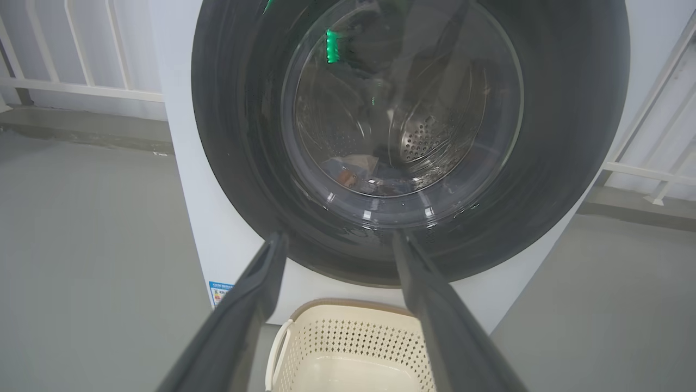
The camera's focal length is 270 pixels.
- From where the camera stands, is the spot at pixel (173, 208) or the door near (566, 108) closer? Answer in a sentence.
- Of the spot at pixel (173, 208) and the door near (566, 108), the shallower in depth is the door near (566, 108).
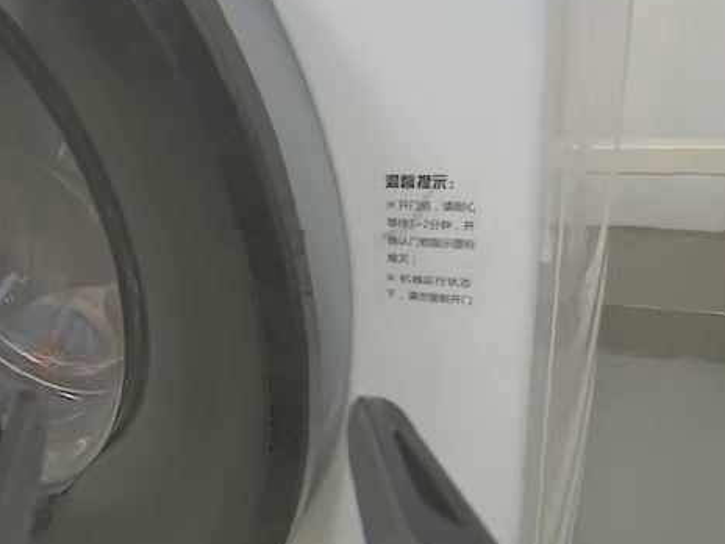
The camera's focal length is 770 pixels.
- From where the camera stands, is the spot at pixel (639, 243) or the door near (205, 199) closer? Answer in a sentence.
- Of the spot at pixel (639, 243) and the door near (205, 199), the shallower in depth is the door near (205, 199).
